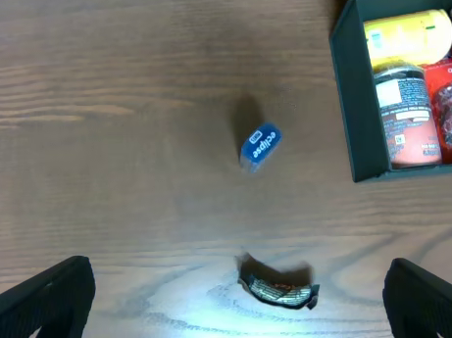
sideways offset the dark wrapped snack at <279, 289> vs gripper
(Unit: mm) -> Just about 44 millimeters to the right.
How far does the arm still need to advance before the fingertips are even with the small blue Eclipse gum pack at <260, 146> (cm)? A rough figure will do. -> That'd be 19 centimeters.
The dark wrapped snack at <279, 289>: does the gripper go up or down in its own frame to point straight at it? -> In the tool frame, the vertical direction toward the dark wrapped snack at <279, 289> is down.
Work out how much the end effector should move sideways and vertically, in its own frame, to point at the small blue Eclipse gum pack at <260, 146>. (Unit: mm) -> You'd move 22 millimeters to the right and 42 millimeters down.
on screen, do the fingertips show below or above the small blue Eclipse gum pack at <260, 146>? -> The fingertips appear below the small blue Eclipse gum pack at <260, 146> in the photo.
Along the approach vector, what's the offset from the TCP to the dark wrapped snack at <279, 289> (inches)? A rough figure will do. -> 6 inches ahead.
